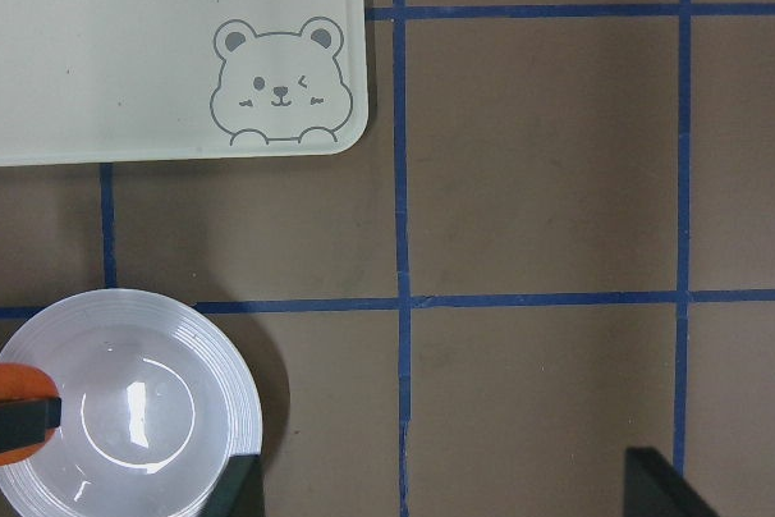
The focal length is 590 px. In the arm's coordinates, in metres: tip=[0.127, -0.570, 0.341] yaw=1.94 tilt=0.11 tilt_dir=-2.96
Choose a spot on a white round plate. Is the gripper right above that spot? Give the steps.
White round plate: at (157, 390)
Where the gripper would land: (403, 315)
Error right in the picture ~ -0.208 m
Error up in the picture ~ -0.059 m
Picture right, in the arm's axes = (cos(yaw), sin(yaw)) = (cos(1.94), sin(1.94)) = (-0.361, 0.933)
Picture up, in the arm's axes = (-sin(yaw), cos(yaw)) = (-0.933, -0.361)
Move = error right * picture right + error up * picture up = -0.208 * (-0.361, 0.933) + (-0.059) * (-0.933, -0.361) = (0.130, -0.173) m
Target = tip + move = (0.127, -0.570) + (0.130, -0.173) = (0.257, -0.743) m
Distance to move = sqrt(0.130**2 + (-0.173)**2) = 0.216 m
Lined up (within 0.02 m)? 0.216 >= 0.02, so no
